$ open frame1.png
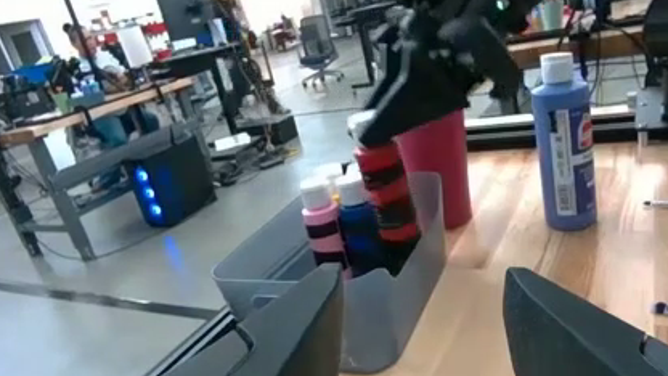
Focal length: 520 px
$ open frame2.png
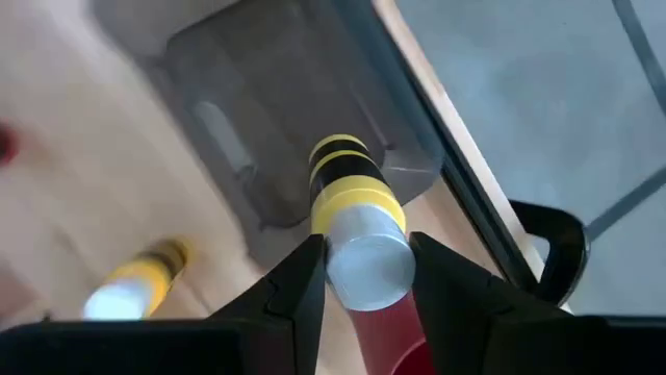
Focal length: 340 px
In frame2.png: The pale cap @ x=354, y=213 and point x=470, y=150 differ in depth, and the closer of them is the pale cap @ x=354, y=213.
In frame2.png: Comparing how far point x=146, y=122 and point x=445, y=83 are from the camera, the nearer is point x=146, y=122.
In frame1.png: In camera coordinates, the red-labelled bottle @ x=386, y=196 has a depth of 40cm.
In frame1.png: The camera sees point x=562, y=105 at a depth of 44cm.
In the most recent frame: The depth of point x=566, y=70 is 126cm.
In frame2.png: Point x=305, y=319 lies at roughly 7cm from the camera.
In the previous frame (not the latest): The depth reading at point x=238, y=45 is 452cm.
